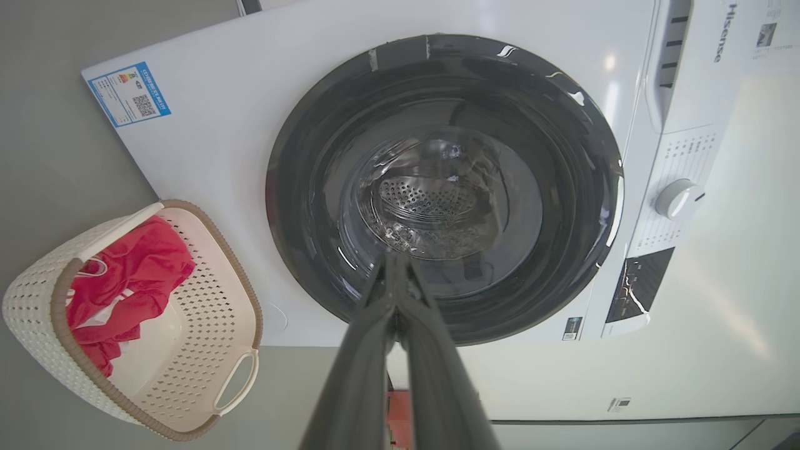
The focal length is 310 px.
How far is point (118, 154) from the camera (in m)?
0.471
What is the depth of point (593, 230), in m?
0.402
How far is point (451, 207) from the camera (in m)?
0.495
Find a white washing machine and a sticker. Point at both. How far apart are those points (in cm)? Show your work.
White washing machine: at (482, 135), depth ≈ 39.8 cm
Sticker: at (126, 91), depth ≈ 41.7 cm
Gap across the image ≈ 49.9 cm
Depth gap = 41.7 − 39.8 = 1.9 cm
Straight-line distance = √(gap across the image² + depth gap²) = √(49.9² + 1.9²) = 49.9 cm
